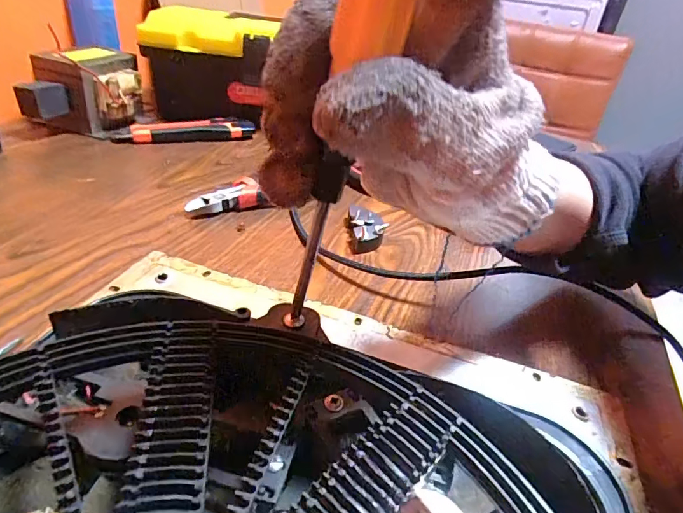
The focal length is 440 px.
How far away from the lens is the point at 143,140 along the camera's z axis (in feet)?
1.670

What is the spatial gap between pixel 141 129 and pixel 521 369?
0.472m

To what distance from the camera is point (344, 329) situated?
29.6 centimetres

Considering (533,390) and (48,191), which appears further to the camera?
(48,191)

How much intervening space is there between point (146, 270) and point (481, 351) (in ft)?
0.782

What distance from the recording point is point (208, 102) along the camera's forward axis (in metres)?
0.592

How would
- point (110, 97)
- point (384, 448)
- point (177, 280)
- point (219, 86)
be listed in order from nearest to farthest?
point (384, 448)
point (177, 280)
point (110, 97)
point (219, 86)

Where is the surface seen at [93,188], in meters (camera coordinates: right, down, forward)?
(-0.230, -0.063, 0.411)

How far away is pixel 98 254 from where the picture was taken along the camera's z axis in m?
0.333

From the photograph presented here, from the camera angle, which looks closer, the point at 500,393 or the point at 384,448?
the point at 384,448

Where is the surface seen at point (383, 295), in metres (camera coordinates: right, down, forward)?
(0.031, 0.029, 0.330)

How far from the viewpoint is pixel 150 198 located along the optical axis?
407 mm

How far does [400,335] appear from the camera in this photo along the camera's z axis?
0.965 feet

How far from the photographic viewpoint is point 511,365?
284 mm

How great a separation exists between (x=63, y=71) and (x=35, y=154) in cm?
9.9

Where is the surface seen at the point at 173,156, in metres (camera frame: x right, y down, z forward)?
(-0.184, -0.110, 0.488)

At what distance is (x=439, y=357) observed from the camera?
28.4 cm

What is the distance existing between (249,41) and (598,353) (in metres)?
0.493

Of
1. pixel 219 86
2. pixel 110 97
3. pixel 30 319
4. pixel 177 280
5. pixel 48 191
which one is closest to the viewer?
pixel 30 319

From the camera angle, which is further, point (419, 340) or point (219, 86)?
point (219, 86)

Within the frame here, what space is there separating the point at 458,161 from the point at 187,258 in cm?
25.0

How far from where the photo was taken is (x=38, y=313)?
0.906 feet

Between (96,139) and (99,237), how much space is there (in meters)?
0.209
